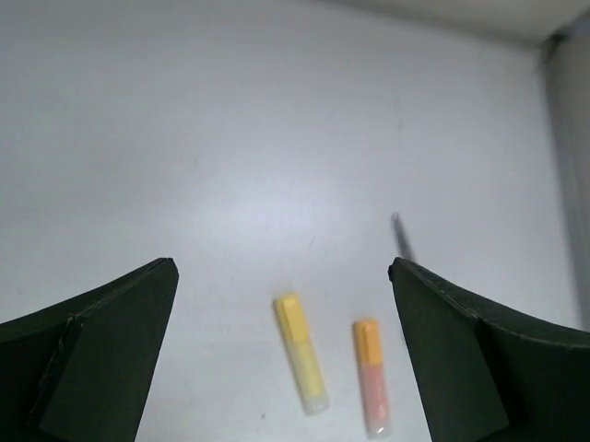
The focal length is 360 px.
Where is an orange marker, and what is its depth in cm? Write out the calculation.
Position in the image: (370, 354)
Opposite edges: (361, 380), (384, 377)
Size in pixels = sqrt((384 - 361)^2 + (380 - 377)^2) = 23 px
Real size: about 2.4 cm
Distance = focal length * real size / size in pixels = 360 * 2.4 / 23 = 37.6 cm
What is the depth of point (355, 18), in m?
0.453
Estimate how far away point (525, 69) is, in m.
0.541
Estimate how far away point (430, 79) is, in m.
0.475
